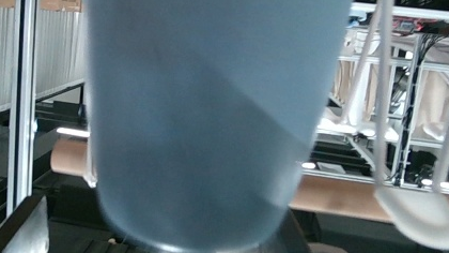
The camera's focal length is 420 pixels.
Move the jaws to point at the looped prong: how far each way? A rough figure will do.
=> 8cm right, then 2cm up.
quick check: the cup left or right of the tool tip
=> Right.
wrist camera vertical offset from the gripper's centerline to the cup
A rough figure will do.
=> 8cm up.
